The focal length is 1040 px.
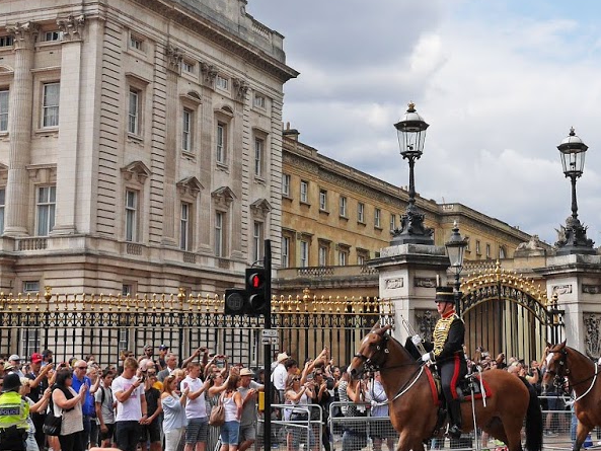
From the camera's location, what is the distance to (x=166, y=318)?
26969 mm

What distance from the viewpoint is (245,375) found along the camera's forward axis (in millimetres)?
20571

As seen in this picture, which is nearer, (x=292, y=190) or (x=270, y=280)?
(x=270, y=280)

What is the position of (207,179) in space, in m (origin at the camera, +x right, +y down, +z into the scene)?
(-4.38, -2.19, 50.44)

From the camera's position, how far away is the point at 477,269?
152 feet

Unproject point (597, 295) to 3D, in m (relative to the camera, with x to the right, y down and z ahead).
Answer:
(6.91, 1.63, 23.63)

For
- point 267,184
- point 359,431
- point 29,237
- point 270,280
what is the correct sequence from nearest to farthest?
point 270,280 → point 359,431 → point 29,237 → point 267,184

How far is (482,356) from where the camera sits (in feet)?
76.2

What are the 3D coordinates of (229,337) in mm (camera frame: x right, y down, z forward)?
(-2119, 3434, 32177)

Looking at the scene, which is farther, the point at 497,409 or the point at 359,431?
the point at 359,431

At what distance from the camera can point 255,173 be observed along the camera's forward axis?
179 ft

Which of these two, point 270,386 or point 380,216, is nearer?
point 270,386

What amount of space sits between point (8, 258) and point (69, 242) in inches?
111

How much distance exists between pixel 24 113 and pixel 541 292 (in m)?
28.1

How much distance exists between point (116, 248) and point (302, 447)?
2474 centimetres

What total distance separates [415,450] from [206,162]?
38312 millimetres

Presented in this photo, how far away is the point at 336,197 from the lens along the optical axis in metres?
69.5

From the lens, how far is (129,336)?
1209 inches

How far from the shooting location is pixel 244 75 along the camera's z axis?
5294 centimetres

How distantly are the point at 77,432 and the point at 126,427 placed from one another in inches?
30.3

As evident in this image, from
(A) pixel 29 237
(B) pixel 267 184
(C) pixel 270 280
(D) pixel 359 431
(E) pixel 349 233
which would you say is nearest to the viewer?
(C) pixel 270 280

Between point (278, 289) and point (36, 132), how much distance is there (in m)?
13.4

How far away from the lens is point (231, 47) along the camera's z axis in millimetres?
51573
